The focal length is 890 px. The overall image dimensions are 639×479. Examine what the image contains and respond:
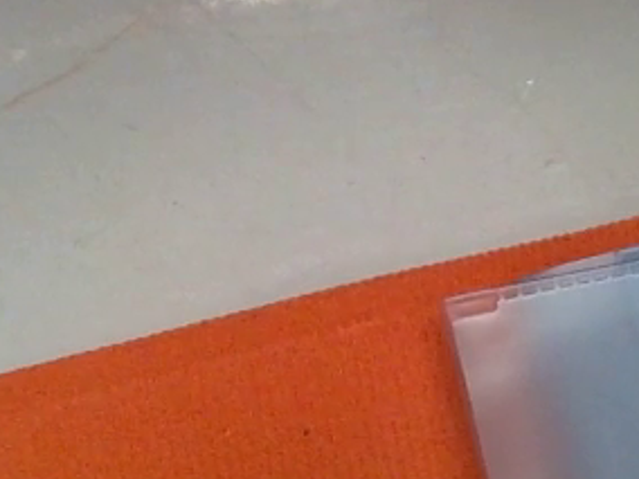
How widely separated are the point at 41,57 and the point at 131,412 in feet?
0.140

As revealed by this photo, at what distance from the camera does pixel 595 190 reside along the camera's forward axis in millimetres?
111

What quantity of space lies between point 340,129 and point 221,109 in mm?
14

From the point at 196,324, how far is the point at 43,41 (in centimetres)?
3.8

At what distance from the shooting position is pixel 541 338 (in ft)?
0.337

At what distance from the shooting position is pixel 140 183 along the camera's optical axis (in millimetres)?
106

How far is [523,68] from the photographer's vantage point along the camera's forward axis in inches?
4.48

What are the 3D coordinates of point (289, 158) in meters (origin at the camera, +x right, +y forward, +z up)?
(-0.003, 0.108, 0.009)

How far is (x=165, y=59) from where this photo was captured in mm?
109

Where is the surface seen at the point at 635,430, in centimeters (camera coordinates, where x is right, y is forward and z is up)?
(3.8, 10.1, -2.3)

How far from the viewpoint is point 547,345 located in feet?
0.337

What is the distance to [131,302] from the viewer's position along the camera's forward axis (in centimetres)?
10.2

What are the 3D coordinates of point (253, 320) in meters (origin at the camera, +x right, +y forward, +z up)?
(-0.007, 0.102, -0.009)

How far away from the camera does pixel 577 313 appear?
10.4 centimetres

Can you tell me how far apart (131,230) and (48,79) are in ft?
0.066

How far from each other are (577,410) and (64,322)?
60 mm

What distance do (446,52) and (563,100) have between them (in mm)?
16

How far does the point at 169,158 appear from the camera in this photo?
0.107m
